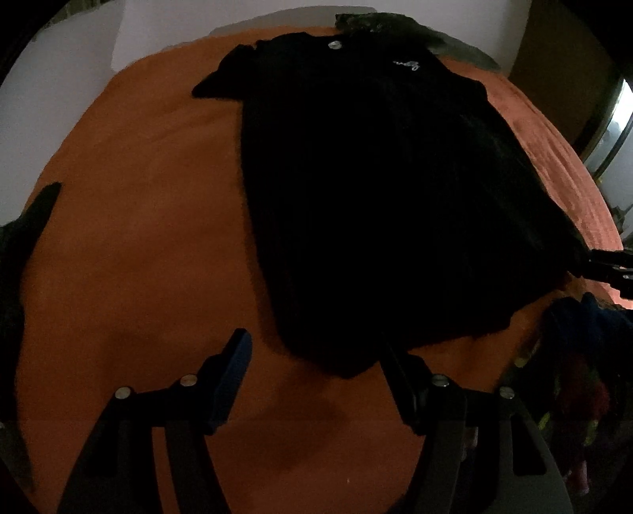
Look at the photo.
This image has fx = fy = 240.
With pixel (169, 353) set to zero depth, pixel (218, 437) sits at -2.1 cm.
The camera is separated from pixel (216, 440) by 12.2 cm.
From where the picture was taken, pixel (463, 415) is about 5.7 cm away.
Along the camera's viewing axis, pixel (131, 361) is 13.8 cm out.
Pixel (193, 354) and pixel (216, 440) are 6.2 cm apart.
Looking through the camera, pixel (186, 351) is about 14.5 cm away.
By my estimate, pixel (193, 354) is 14.5 cm from the camera.
